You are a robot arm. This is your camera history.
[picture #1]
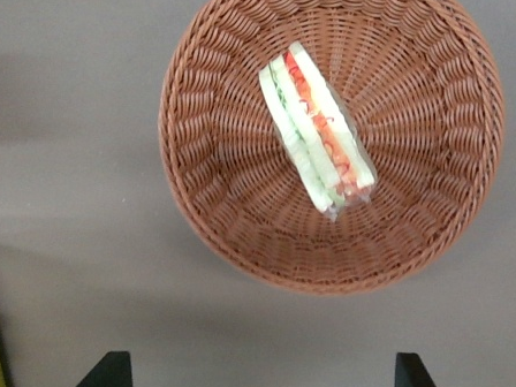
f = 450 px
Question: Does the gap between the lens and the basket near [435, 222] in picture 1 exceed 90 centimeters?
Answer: nope

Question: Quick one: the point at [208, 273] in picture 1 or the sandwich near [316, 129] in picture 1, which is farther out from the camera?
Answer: the point at [208, 273] in picture 1

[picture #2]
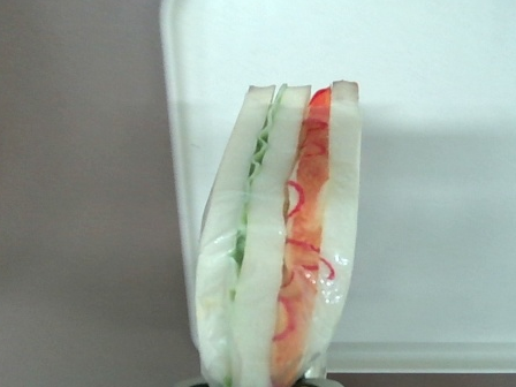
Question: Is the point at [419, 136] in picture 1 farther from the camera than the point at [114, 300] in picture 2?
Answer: yep

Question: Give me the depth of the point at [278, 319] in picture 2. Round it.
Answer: approx. 13 centimeters

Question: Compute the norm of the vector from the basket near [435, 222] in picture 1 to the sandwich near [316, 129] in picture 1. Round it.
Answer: approx. 16 centimeters

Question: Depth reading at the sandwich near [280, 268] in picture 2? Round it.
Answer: approx. 13 centimeters

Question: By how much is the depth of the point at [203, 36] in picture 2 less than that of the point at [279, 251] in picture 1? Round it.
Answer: 18 centimeters

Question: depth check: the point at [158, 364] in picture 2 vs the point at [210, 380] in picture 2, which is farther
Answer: the point at [158, 364] in picture 2

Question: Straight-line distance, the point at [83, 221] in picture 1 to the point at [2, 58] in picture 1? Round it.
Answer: approx. 17 centimeters

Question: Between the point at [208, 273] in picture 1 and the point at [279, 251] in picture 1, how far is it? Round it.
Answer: approx. 9 centimeters

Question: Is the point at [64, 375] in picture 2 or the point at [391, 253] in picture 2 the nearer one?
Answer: the point at [391, 253] in picture 2

